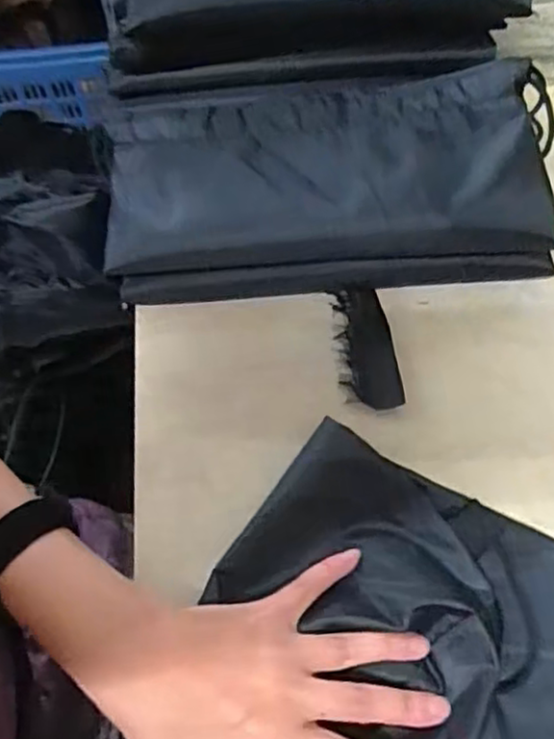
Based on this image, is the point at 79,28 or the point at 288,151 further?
the point at 79,28

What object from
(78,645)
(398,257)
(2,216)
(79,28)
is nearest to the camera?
(78,645)

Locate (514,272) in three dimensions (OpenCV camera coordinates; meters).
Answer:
(0.160, -0.066, 0.463)

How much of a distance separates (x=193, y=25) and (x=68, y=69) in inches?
34.37

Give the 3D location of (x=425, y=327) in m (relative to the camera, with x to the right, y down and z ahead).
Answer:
(0.100, -0.029, 0.463)

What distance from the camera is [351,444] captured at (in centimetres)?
40.6

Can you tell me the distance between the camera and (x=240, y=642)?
344 mm

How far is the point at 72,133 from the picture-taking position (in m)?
1.304

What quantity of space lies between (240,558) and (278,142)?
0.262 m

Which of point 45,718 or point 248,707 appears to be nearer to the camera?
point 248,707

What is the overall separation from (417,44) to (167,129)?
0.193 m

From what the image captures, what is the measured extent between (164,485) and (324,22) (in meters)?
0.323

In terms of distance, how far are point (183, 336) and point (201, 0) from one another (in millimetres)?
219

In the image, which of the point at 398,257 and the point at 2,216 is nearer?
the point at 398,257

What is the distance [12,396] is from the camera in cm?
62.7

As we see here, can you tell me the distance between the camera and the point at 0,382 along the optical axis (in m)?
0.613

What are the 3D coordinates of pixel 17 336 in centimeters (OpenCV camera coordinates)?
(-23.8, -3.1, 61.4)

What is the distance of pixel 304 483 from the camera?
1.306 ft

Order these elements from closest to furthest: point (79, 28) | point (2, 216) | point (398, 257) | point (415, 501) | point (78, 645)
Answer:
point (78, 645) < point (415, 501) < point (398, 257) < point (2, 216) < point (79, 28)

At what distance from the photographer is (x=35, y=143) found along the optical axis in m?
1.258

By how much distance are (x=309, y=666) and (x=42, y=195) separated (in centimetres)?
51.0

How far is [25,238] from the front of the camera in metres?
0.668

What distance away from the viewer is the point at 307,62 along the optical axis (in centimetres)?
48.3
